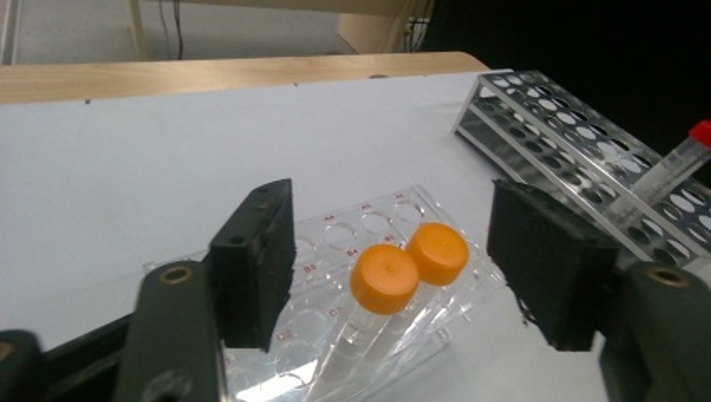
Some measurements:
<question>Width across the orange cap near (383, 275), please. I need it in centimetres.</question>
<answer>Somewhere near 2.0 centimetres.</answer>
<question>I'd like the distance from the camera to the orange cap near (383, 275). I need it in centimetres.</question>
<answer>Its depth is about 11.3 centimetres.</answer>
